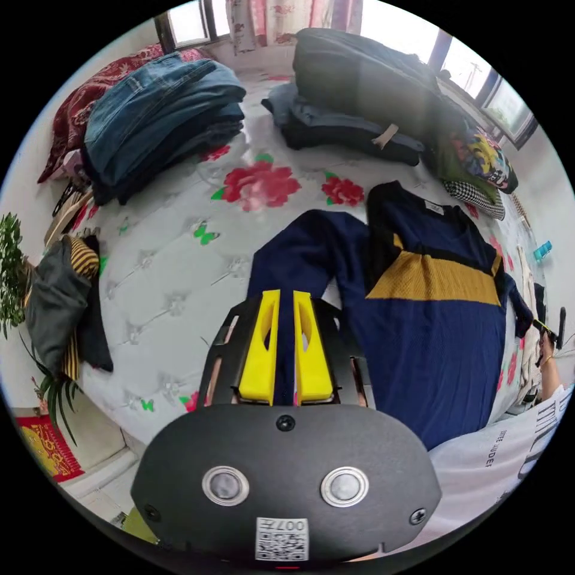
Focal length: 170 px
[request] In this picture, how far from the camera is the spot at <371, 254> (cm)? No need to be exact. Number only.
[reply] 27
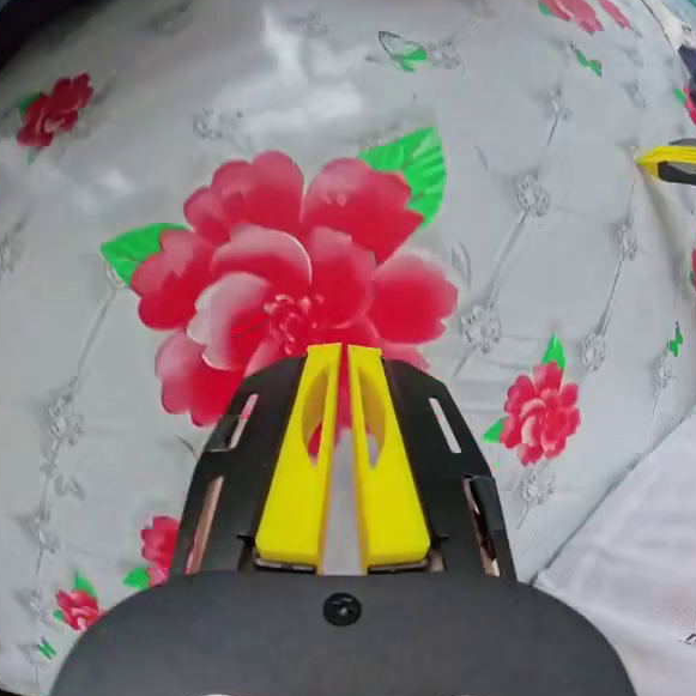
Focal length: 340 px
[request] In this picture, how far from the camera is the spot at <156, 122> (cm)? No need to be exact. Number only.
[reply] 22
